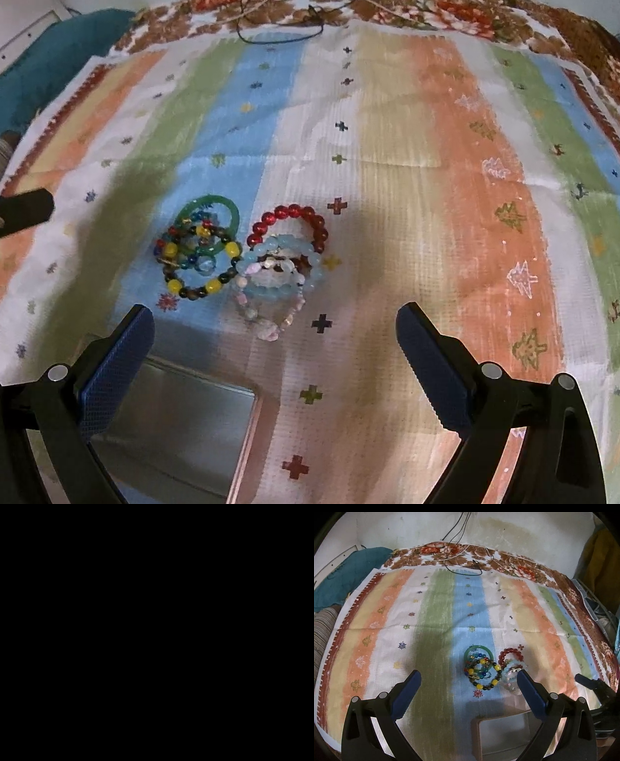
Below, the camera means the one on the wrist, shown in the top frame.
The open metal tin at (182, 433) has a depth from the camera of 197 millimeters.
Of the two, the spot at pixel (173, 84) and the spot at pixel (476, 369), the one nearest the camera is the spot at pixel (476, 369).
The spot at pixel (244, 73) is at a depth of 440 millimeters.
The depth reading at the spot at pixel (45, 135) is 452 millimeters.
